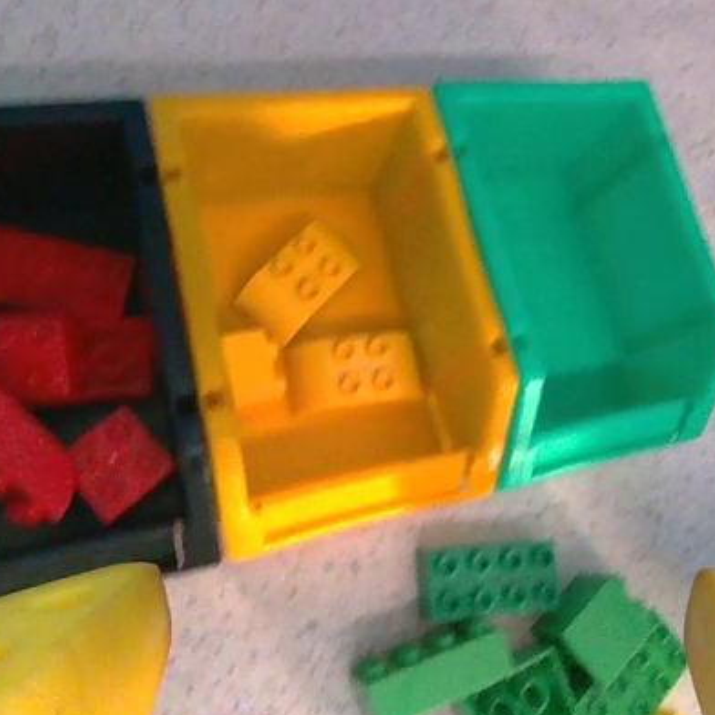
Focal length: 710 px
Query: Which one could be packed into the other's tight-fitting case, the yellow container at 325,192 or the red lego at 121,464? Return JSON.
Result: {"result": "the red lego"}
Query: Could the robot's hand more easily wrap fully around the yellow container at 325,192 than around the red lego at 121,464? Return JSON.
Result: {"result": "no"}
